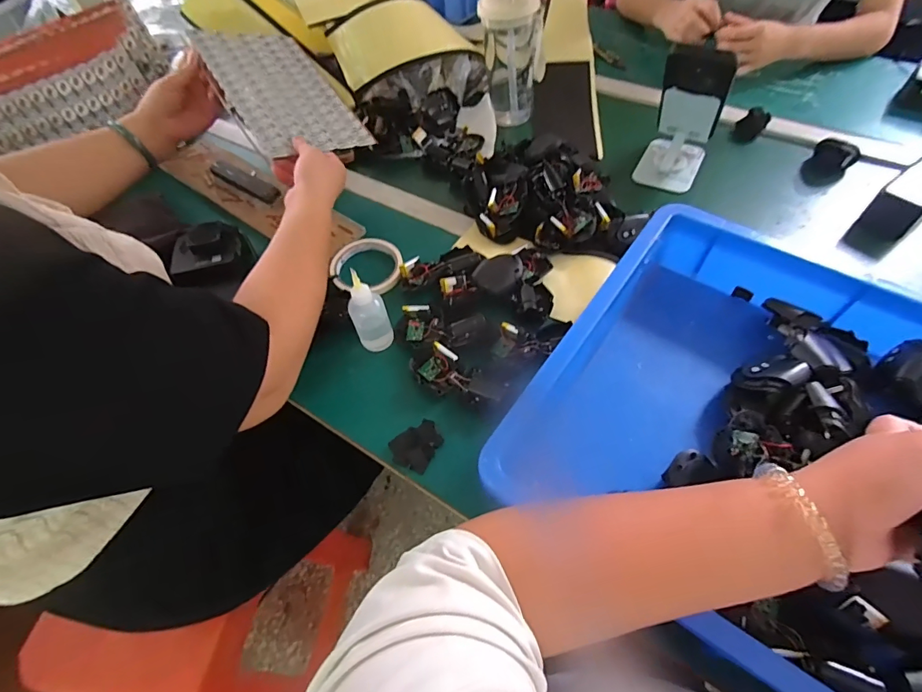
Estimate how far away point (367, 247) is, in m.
0.566
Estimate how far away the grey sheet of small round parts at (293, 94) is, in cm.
61.3
